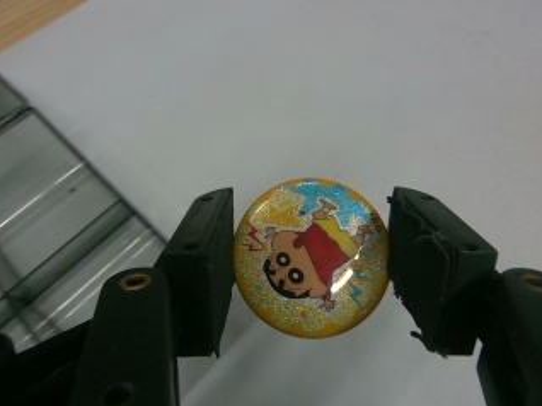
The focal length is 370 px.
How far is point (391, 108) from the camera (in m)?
0.219
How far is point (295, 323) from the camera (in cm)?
8.5
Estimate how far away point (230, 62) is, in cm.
24.4
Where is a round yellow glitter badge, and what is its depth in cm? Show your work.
Position in the image: (311, 234)
Opposite edges: (311, 179), (311, 336)
Size in pixels = 336 − 179 = 157 px
Physical size ≈ 3.9 cm
Depth = focal length × physical size ÷ size in pixels = 370 × 3.9 ÷ 157 = 9.2 cm
